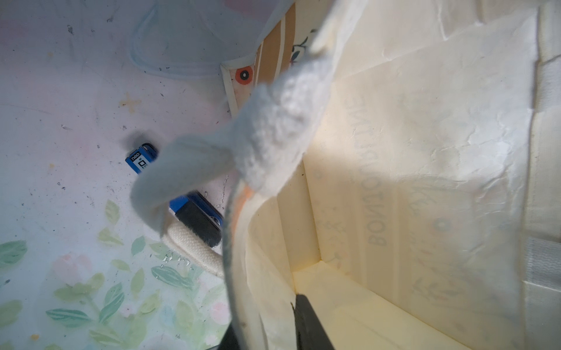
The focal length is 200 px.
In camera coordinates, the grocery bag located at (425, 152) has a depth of 0.192 m.
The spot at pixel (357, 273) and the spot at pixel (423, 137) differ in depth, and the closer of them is the spot at pixel (423, 137).
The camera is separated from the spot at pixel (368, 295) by 0.258 m.
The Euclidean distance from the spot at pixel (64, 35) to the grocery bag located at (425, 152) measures 0.402 m.
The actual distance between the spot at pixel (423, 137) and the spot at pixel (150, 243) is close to 0.354 m.
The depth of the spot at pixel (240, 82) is 0.281 m.
